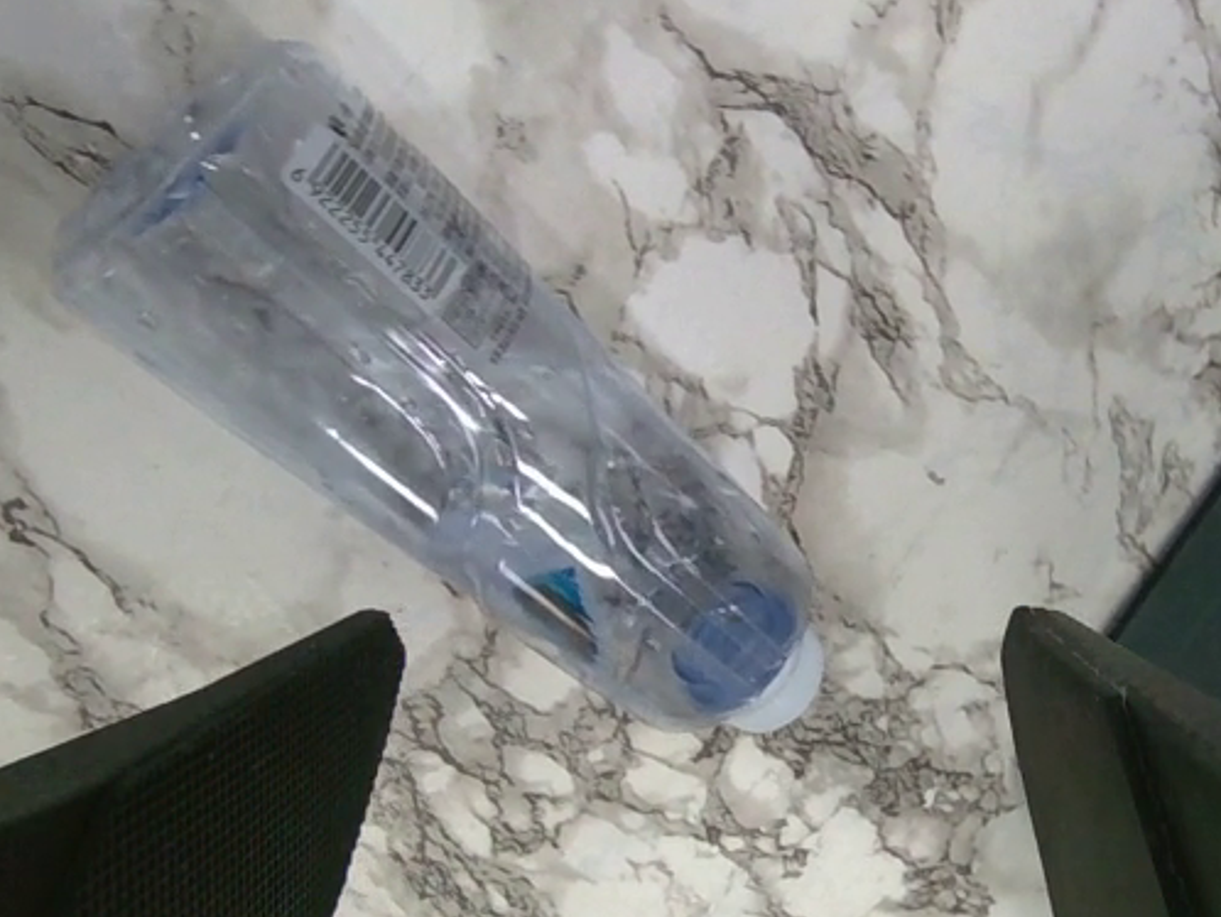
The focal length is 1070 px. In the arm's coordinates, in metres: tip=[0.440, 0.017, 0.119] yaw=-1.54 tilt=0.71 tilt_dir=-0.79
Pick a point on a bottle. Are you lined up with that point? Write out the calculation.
Bottle: at (288, 266)
Where the gripper would land if it went straight down: (449, 418)
Gap right in the picture ≈ -0.036 m
Gap up in the picture ≈ 0.045 m
Picture right, in the arm's axes = (cos(yaw), sin(yaw)) = (cos(-1.54), sin(-1.54)) = (0.031, -1.000)
Picture up, in the arm's axes = (-sin(yaw), cos(yaw)) = (1.000, 0.031)
Move = gap right × picture right + gap up × picture up = -0.036 × (0.031, -1.000) + 0.045 × (1.000, 0.031) = (0.044, 0.037) m
Goal = tip + move = (0.440, 0.017) + (0.044, 0.037) = (0.484, 0.054) m
Length of the move = √(0.044² + 0.037²) = 0.057 m
Lined up (within 0.02 m)? 0.057 ≥ 0.02, so no
